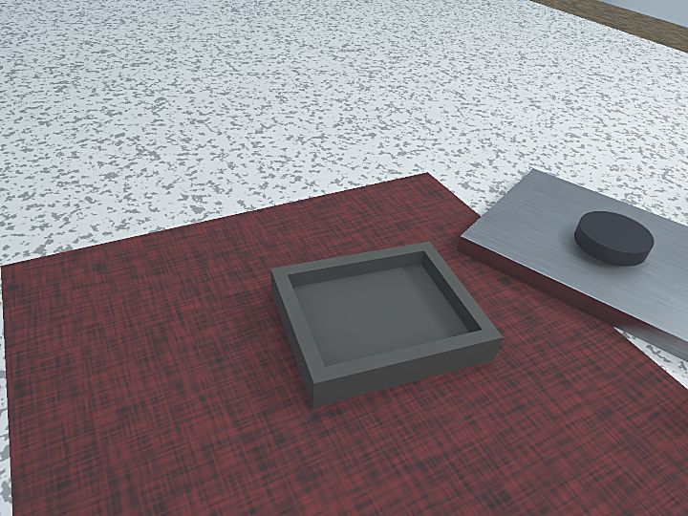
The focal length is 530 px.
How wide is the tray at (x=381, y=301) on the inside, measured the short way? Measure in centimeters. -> around 7.3 cm
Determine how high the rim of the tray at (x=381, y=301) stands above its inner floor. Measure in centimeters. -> around 1.1 cm
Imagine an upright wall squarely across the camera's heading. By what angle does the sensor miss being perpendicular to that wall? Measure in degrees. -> around 51 degrees
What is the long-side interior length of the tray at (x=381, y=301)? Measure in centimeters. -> around 9.2 cm
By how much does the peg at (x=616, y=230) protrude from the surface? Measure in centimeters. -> around 1.2 cm
